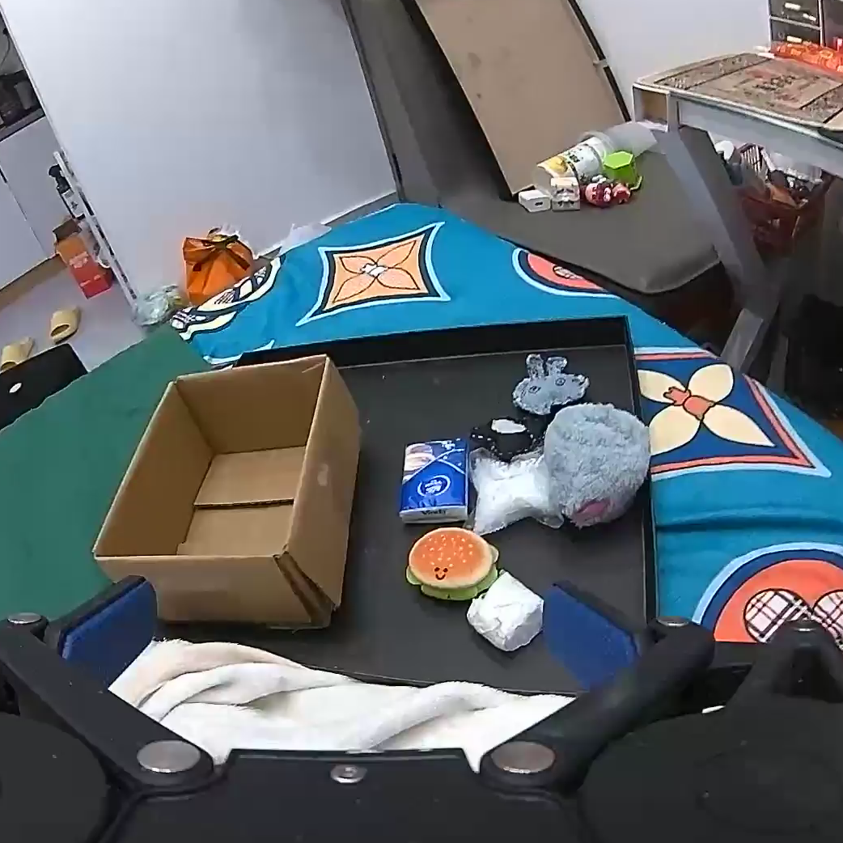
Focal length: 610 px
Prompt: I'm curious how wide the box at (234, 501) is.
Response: 17.7 centimetres

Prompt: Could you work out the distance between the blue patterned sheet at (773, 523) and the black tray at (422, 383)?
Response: 33.2 centimetres

